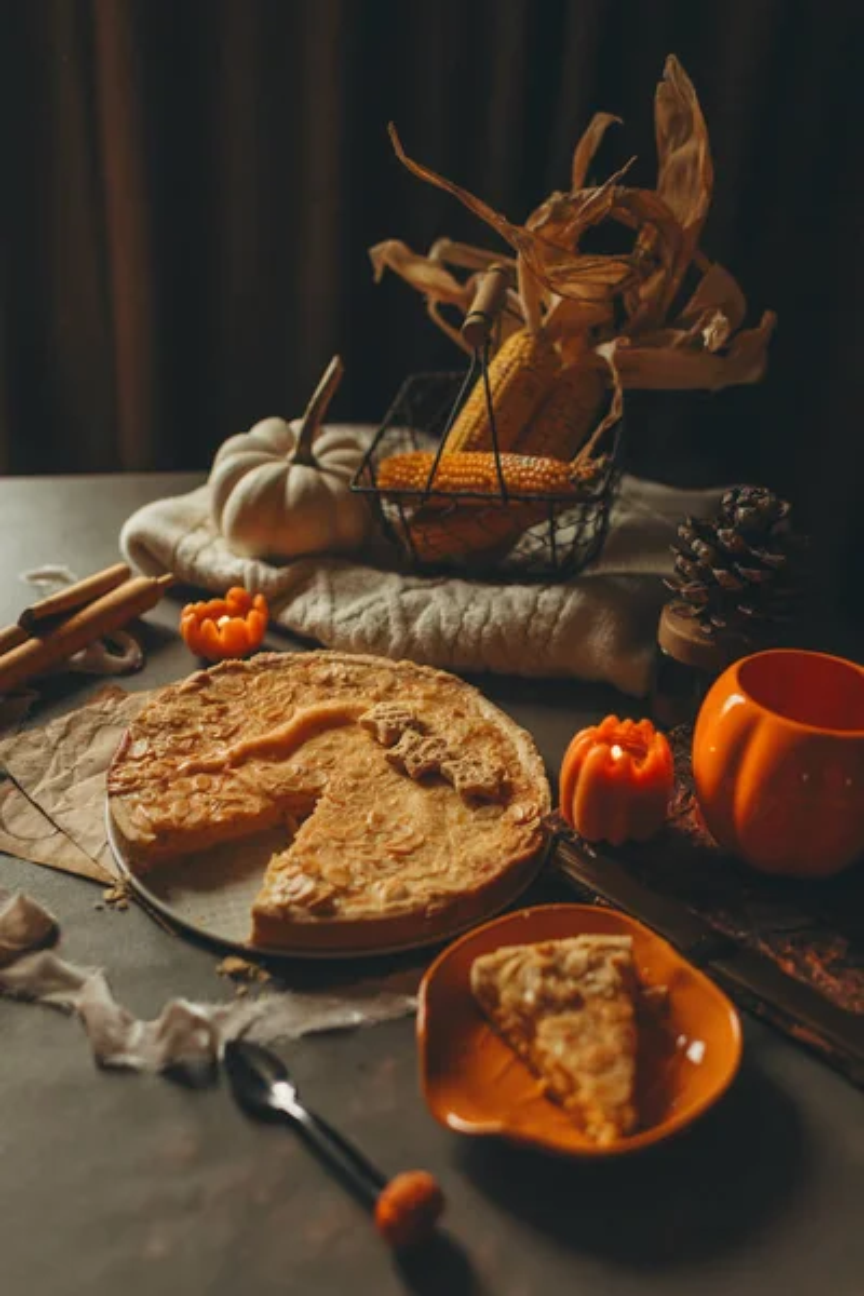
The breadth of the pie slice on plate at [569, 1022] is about 6.6 cm.
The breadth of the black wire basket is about 18.0 cm.
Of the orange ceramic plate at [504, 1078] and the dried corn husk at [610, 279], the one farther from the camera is the dried corn husk.
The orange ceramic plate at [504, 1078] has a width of 15.3 cm.
